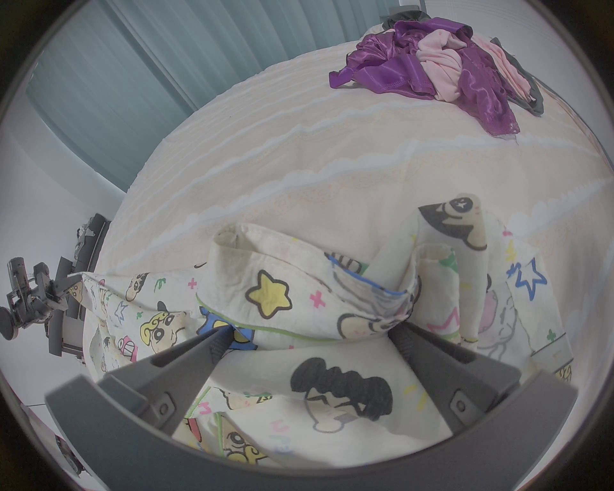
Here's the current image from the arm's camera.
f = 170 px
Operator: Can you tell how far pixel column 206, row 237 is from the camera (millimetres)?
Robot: Its depth is about 131 millimetres.
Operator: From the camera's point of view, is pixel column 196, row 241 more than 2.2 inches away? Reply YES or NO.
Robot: YES
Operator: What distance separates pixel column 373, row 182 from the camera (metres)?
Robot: Roughly 0.098 metres.
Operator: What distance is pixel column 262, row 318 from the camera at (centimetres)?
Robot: Looks like 7.1 centimetres.
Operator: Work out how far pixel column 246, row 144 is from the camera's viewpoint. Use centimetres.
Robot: Maybe 18.2 centimetres.
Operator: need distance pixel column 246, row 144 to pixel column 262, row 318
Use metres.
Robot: They're about 0.204 metres apart.
